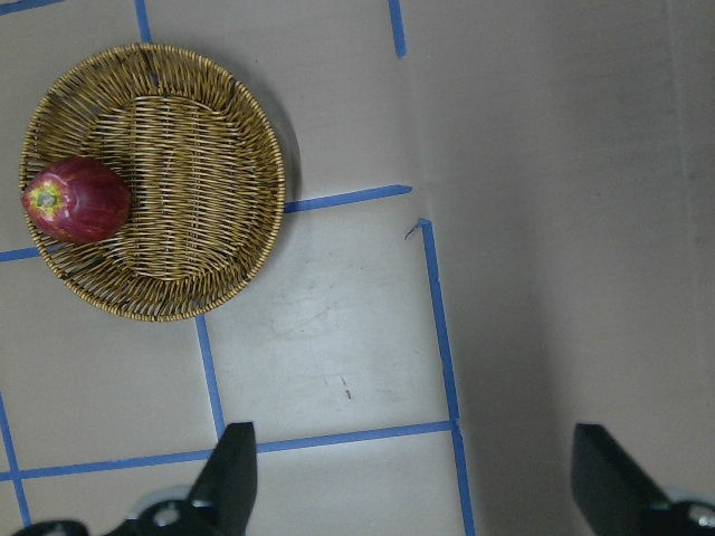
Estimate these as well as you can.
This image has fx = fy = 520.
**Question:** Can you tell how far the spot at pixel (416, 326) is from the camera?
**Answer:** 507 mm

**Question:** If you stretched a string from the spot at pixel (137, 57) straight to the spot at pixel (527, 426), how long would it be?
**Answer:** 503 mm

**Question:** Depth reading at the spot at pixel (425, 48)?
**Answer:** 480 mm

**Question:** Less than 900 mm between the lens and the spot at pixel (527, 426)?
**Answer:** Yep

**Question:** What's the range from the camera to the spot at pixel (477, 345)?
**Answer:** 504 mm

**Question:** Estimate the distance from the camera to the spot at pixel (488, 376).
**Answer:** 506 mm

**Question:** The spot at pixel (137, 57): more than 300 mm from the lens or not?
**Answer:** Yep

